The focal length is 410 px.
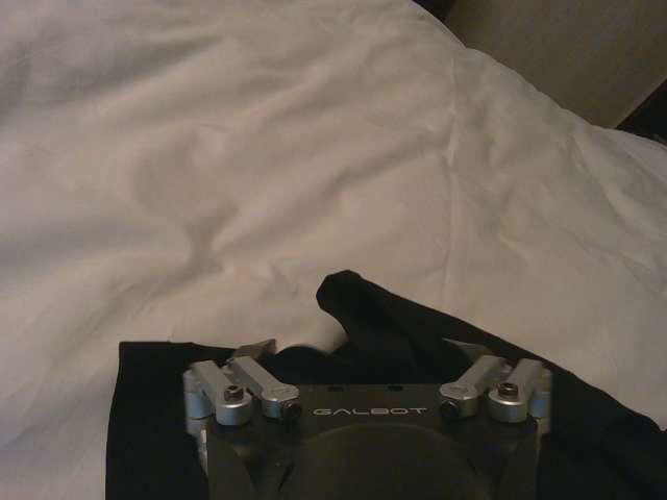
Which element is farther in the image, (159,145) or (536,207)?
(536,207)

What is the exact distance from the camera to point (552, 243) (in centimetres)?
48.3

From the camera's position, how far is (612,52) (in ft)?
8.935

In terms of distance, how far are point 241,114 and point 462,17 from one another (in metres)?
2.963

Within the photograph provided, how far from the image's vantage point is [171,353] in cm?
18.4

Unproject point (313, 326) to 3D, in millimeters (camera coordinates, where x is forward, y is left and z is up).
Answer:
(242, 13, -42)

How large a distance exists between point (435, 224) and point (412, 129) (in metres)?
0.179

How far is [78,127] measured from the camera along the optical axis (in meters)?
0.274

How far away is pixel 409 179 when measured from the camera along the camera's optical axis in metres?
0.412

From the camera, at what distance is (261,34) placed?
19.30 inches

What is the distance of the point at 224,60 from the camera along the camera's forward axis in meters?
0.404

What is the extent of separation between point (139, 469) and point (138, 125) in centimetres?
23.4

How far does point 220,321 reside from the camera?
218 millimetres

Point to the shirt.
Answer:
(417, 333)

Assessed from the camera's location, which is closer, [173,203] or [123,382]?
[123,382]

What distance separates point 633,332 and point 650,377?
2.02 inches

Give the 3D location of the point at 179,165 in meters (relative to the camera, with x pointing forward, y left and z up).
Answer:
(0.288, 0.109, 0.064)
